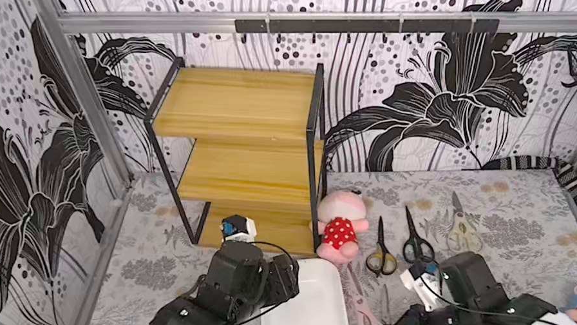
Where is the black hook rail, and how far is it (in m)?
(242, 25), 0.919 m
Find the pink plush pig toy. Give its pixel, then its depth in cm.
(341, 215), 107.5 cm
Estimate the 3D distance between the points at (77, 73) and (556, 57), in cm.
103.6
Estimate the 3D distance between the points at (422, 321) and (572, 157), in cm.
77.5
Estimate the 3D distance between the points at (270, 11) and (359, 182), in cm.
47.6
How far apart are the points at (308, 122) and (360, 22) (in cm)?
28.5
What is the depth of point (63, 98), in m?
0.99
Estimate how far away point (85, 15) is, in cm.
93.2
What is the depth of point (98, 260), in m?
1.13
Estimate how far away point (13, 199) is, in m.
0.83
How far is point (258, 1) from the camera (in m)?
0.93
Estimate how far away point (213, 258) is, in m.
0.59
